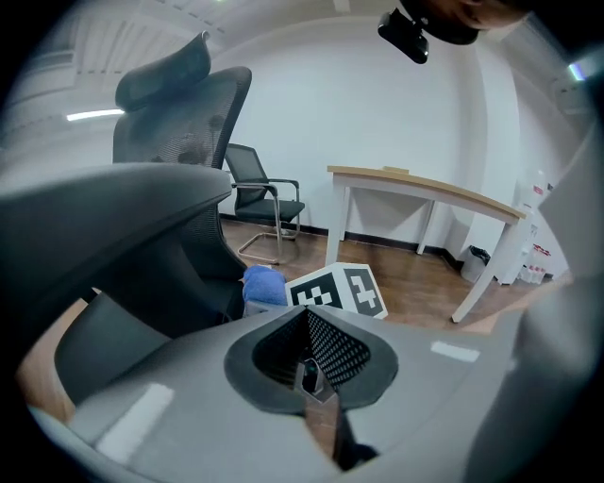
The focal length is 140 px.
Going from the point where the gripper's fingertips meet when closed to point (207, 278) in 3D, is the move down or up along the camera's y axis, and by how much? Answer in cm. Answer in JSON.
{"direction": "down", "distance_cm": 6.5}

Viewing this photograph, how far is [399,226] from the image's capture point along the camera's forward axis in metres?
1.355

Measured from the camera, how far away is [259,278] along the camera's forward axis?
0.232m

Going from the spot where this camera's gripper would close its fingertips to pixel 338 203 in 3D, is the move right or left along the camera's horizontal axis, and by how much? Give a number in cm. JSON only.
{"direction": "right", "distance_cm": 13.8}

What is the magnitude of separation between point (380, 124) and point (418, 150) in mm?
437

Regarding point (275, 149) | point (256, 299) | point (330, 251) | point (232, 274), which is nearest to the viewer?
point (256, 299)

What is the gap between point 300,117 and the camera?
1.230 m

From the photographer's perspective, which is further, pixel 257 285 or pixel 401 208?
pixel 401 208

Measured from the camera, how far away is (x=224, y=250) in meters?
0.301

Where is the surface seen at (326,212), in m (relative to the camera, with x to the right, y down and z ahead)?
(0.265, -0.275, 1.584)

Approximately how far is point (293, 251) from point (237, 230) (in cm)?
91.4

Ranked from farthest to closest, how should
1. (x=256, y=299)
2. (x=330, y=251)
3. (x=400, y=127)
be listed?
1. (x=400, y=127)
2. (x=330, y=251)
3. (x=256, y=299)

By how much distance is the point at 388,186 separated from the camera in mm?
466

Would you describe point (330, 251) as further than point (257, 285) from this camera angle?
Yes

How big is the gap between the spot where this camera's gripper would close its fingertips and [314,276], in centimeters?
3.0

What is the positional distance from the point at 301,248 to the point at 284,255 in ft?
0.659

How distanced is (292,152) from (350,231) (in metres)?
1.091

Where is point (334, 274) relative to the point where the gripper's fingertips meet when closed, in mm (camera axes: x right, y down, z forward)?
(21, -20, 15)

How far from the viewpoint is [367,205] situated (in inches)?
54.24

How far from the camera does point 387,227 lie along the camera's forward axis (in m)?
1.403

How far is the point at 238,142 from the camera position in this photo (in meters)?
1.546

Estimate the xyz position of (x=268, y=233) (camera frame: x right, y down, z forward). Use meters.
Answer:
(-0.400, -0.041, 1.644)

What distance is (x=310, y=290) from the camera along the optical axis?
0.133 metres

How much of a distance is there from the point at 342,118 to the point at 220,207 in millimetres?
2130

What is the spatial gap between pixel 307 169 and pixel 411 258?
4.761ft

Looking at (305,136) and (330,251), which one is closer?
(330,251)

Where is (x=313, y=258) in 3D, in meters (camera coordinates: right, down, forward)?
(0.101, 0.190, 1.269)
